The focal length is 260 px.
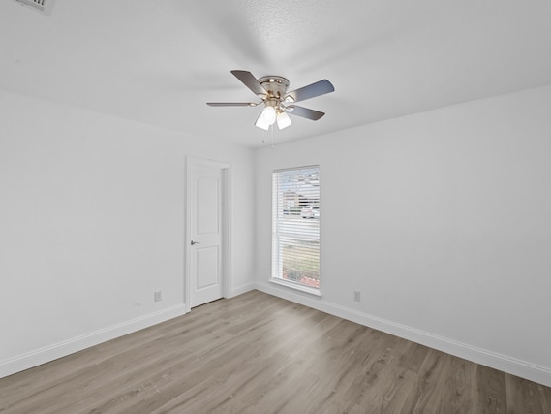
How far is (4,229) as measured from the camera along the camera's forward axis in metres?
2.36

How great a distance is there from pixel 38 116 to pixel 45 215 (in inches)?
37.0

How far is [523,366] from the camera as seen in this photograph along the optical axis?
85.0 inches

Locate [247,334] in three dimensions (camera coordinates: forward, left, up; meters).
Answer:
(3.01, 0.32, -1.49)

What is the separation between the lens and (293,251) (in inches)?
163

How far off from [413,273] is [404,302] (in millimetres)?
353

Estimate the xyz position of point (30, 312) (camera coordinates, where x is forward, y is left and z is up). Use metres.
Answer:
(2.47, 2.29, -0.99)

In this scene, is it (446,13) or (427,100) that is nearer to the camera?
(446,13)

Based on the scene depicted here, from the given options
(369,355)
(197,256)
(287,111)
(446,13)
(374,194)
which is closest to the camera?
(446,13)

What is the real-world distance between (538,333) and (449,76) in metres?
2.28

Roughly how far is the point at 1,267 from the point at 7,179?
2.53 ft

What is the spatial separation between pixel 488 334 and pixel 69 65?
4.18m

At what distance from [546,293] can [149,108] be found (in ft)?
13.3

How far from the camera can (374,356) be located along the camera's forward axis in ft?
8.31

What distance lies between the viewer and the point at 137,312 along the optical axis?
3.17 metres

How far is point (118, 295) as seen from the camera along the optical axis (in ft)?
9.93

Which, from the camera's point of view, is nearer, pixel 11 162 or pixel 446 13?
pixel 446 13

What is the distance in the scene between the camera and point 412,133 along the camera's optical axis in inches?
111

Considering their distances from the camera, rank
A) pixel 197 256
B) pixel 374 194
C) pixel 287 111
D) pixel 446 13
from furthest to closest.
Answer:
pixel 197 256
pixel 374 194
pixel 287 111
pixel 446 13

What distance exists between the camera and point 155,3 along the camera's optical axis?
1.33 meters

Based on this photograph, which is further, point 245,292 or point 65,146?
point 245,292

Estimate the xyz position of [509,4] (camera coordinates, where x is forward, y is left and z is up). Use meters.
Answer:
(1.27, -1.20, 1.03)

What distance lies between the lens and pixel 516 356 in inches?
86.8
